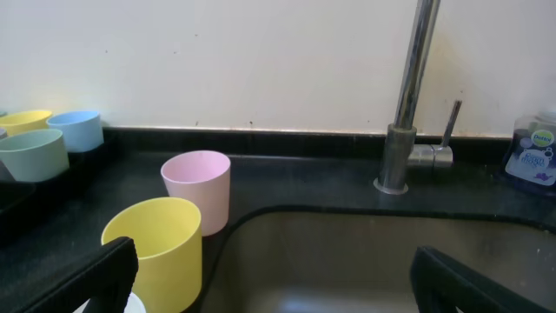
If a cursor moved straight across the picture from right to left, would it pass the tap before the pink cup at pixel [195, 170]?
(A) no (B) yes
B
If this photo were turned upside down, would the tap show up to the left or right of the yellow cup at pixel [159, 222]?
(A) right (B) left
B
If you swept your eyes down from the top edge of the picture, which of the yellow cup at pixel [159, 222] or the tap would you come to first?
(A) the tap (B) the yellow cup
A
